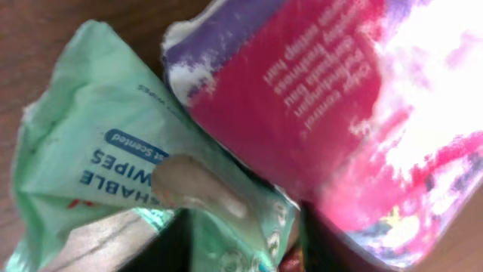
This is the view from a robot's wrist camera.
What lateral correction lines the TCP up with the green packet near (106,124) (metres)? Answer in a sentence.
The TCP must translate sideways to align with the green packet near (106,124), by 0.042 metres left.
